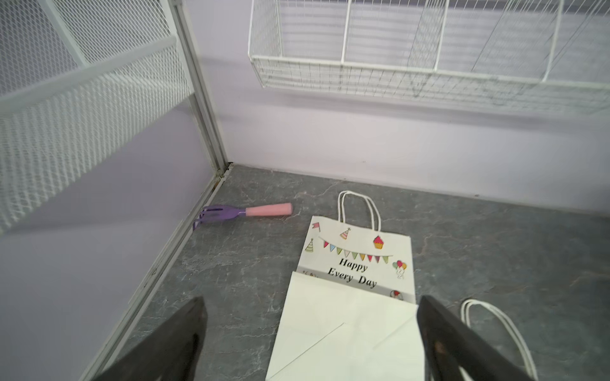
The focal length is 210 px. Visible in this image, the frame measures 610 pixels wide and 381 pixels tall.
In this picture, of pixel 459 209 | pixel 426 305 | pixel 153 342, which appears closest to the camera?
pixel 153 342

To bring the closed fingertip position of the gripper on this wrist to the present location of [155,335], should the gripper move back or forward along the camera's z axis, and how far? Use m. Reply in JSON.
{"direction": "back", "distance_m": 0.025}

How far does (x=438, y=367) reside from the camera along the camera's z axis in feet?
0.268

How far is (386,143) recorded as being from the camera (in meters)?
0.511

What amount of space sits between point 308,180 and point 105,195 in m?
0.399

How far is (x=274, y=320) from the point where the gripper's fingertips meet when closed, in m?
0.305

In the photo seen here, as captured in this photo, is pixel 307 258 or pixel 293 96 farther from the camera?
pixel 293 96

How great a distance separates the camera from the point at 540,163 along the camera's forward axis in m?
0.467

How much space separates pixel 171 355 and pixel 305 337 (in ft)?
0.997

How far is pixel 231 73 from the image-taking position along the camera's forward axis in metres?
0.468

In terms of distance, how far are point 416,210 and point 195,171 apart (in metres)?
0.545

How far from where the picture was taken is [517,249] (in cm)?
43.9

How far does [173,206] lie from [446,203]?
0.637 m

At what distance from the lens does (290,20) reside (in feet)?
1.257

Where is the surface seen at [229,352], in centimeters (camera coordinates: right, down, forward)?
(-11.7, 23.3, 32.2)

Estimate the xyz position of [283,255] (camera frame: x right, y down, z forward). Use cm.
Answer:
(-4.7, 12.6, 42.8)

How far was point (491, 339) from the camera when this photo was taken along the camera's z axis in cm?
33.4

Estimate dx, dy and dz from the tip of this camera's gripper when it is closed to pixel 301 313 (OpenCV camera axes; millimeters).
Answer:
(-9, 135, 242)

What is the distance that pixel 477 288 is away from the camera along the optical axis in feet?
1.267

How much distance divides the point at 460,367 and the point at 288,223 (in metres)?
0.417

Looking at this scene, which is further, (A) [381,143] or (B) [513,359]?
(A) [381,143]

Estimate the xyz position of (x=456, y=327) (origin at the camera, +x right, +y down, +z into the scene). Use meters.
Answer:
(0.052, 0.046, 0.075)

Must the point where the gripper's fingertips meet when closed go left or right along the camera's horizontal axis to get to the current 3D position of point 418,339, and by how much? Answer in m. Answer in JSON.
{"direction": "right", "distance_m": 0.169}

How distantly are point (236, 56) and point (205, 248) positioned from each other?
1.226 ft

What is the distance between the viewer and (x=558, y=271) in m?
0.408

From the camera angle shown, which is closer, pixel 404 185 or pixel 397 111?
pixel 397 111

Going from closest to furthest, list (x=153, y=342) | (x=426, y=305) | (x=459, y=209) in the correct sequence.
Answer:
(x=153, y=342) < (x=426, y=305) < (x=459, y=209)
